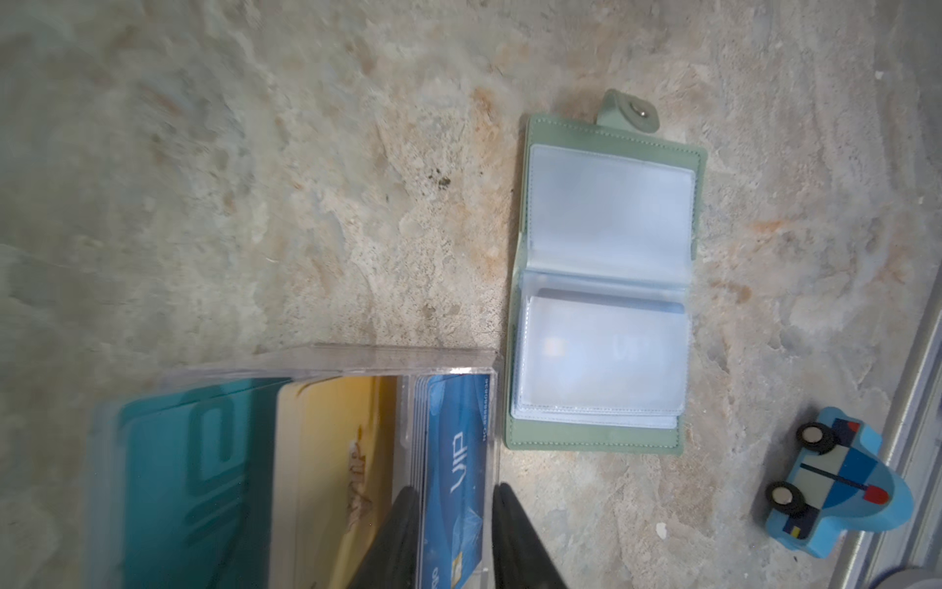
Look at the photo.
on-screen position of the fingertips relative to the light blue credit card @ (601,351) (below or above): below
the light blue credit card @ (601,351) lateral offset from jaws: 8 cm right
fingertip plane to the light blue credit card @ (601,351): 8 cm
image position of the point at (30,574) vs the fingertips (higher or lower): lower
